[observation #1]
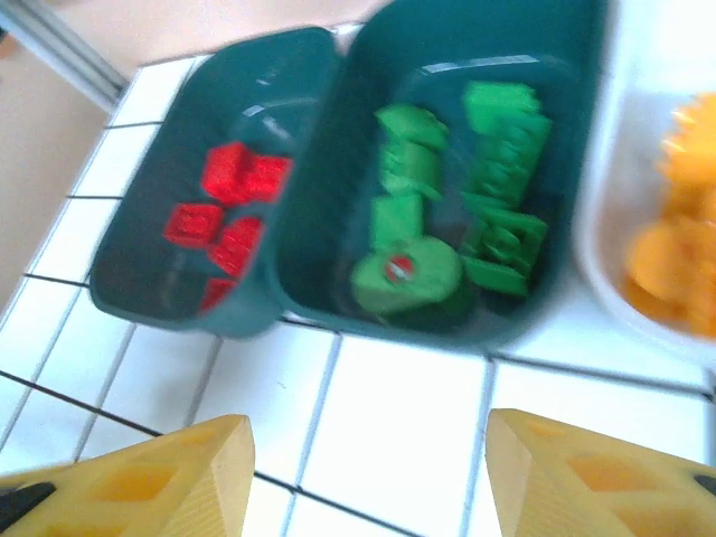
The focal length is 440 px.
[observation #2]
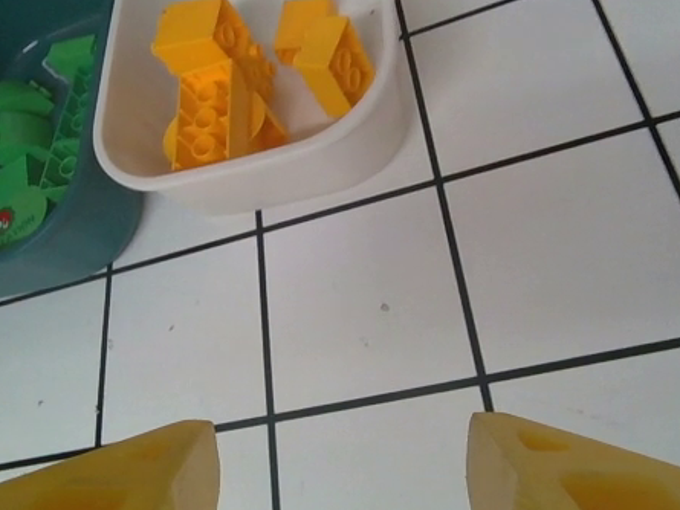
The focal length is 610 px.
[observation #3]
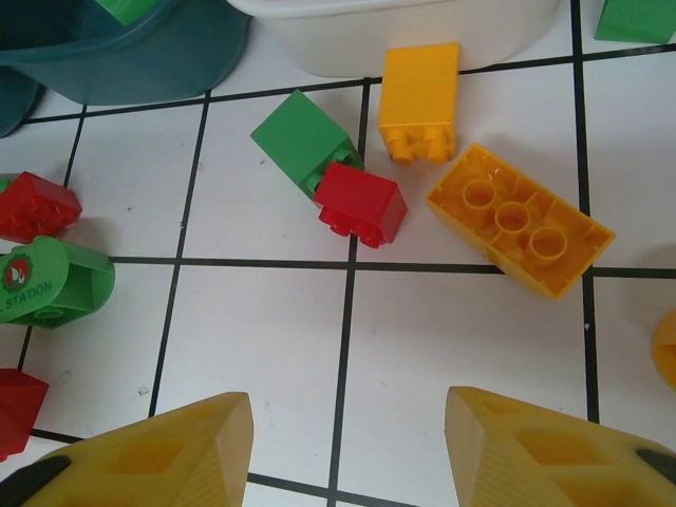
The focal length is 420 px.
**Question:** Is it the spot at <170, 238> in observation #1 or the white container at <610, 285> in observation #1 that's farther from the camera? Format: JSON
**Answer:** {"value": "spot at <170, 238> in observation #1"}

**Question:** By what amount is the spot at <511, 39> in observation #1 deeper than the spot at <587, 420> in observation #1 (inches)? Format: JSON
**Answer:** {"value_in": 3.4}

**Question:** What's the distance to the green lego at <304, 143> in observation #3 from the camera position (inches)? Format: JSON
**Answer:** {"value_in": 7.3}

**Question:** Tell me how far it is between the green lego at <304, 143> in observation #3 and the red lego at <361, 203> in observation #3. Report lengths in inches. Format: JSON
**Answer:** {"value_in": 1.6}

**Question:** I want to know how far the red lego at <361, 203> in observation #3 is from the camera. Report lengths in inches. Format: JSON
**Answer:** {"value_in": 6.7}

